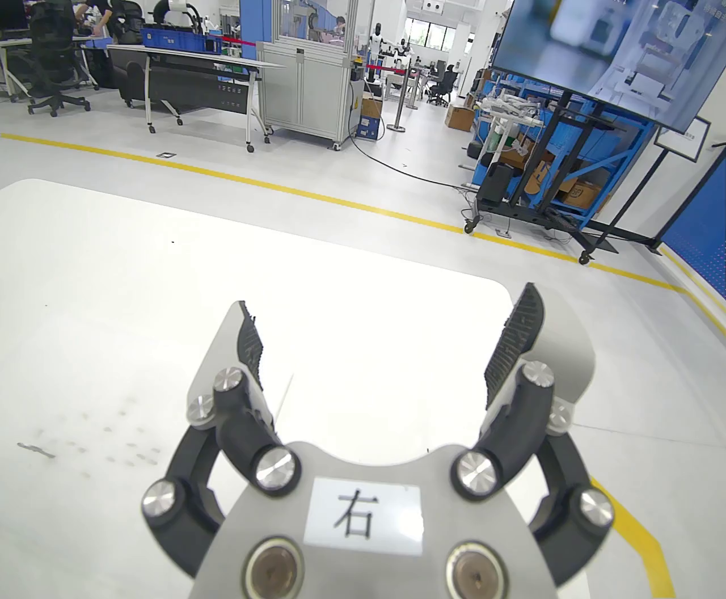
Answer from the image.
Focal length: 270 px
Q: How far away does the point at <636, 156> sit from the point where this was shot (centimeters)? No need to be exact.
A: About 219 cm
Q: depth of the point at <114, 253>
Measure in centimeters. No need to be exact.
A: About 38 cm
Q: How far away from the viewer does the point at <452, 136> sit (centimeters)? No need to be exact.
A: About 482 cm
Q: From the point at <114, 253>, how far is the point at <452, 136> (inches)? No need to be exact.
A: About 218 in
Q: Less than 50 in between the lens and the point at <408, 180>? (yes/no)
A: No
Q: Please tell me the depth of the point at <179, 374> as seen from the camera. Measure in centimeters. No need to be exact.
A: About 28 cm
